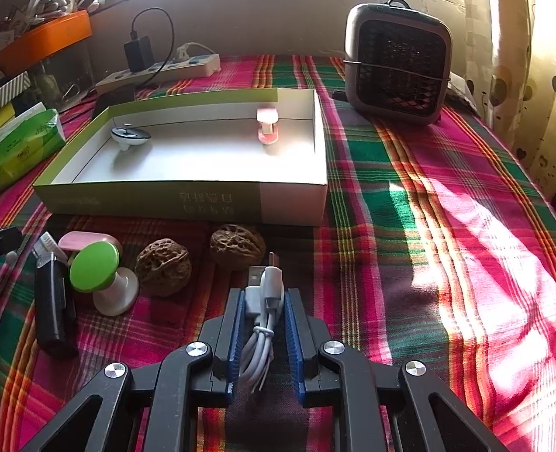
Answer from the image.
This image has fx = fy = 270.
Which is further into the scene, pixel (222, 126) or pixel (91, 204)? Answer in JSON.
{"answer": "pixel (222, 126)"}

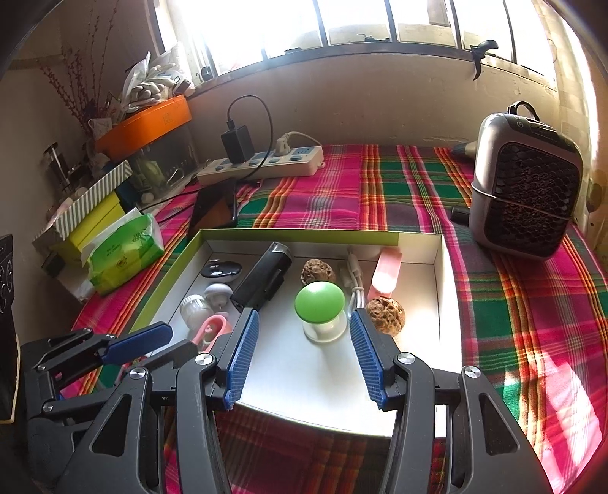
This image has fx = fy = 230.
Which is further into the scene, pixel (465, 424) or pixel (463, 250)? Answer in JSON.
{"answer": "pixel (463, 250)"}

